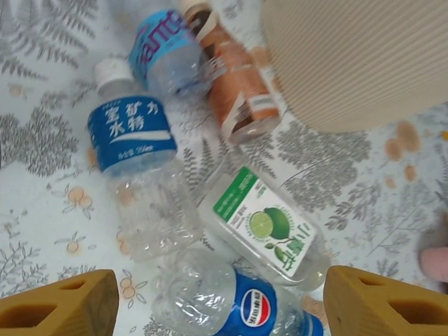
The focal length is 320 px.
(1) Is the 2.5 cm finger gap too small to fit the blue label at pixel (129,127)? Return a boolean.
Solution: True
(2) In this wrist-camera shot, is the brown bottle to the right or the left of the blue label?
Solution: Right.
